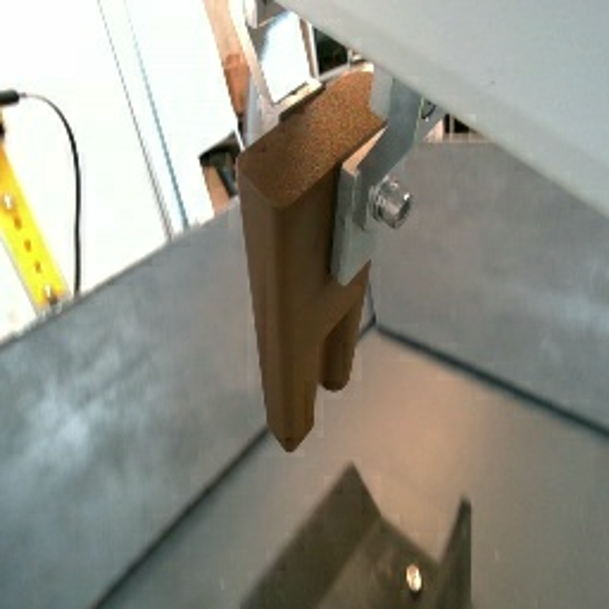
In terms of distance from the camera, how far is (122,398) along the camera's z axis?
0.373m

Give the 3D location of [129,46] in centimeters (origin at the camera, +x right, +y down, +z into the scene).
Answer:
(-21.1, -24.6, 46.3)

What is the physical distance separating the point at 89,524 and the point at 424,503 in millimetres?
296

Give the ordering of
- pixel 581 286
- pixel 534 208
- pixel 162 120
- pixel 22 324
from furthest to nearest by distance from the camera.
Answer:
1. pixel 162 120
2. pixel 22 324
3. pixel 534 208
4. pixel 581 286

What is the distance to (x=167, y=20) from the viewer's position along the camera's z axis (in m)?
0.487

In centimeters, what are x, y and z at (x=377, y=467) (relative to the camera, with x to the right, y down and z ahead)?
(7.5, 11.4, 35.3)

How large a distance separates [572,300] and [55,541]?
49.7 centimetres

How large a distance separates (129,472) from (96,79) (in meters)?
0.348

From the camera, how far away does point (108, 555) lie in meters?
0.326

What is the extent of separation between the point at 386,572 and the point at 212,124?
0.469 meters

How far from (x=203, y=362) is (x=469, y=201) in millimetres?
343

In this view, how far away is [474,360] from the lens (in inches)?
15.87

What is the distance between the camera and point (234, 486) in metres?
0.377

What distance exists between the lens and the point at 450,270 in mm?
443

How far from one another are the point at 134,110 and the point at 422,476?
1.536ft

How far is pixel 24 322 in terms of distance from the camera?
42.1cm

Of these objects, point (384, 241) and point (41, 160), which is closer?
point (41, 160)

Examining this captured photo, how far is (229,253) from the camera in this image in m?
0.470

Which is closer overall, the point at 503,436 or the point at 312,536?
the point at 312,536

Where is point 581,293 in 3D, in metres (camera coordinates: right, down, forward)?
(0.269, -0.009, 0.349)

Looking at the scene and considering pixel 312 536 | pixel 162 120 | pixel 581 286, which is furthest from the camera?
pixel 162 120

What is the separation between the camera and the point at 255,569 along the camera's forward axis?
1.021 feet

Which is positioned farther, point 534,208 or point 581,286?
point 534,208
